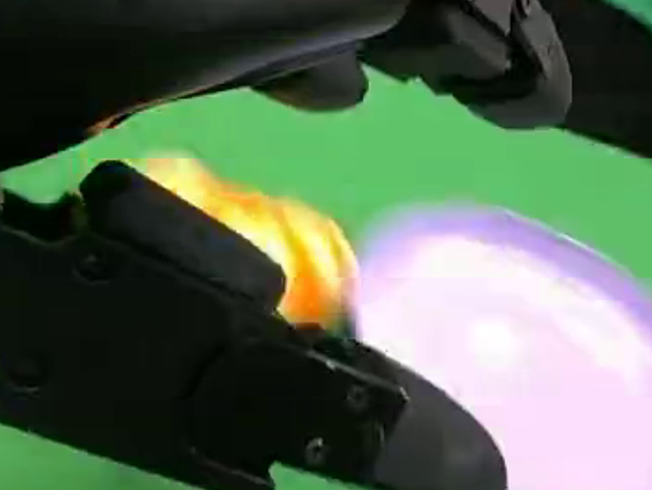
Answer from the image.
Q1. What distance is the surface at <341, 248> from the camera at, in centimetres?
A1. 33.3 centimetres

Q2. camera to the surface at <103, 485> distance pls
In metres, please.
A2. 0.235 metres

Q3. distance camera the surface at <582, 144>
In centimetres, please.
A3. 57.8 centimetres

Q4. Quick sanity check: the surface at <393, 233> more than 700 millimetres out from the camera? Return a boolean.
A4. false

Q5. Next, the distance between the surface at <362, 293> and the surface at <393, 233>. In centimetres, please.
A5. 4.5 centimetres

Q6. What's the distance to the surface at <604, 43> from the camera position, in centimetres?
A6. 92.0 centimetres

